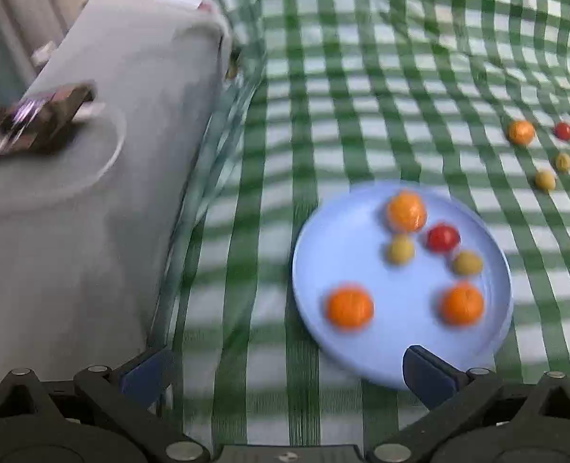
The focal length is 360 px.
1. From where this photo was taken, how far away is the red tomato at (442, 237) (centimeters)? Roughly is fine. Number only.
30
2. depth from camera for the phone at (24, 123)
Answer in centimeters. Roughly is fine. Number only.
21
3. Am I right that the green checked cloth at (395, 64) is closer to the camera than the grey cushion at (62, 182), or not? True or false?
False.
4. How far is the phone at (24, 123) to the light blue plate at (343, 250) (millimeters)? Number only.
296
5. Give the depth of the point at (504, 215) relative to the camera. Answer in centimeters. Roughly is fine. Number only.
34
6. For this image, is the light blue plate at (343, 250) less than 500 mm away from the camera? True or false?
True.
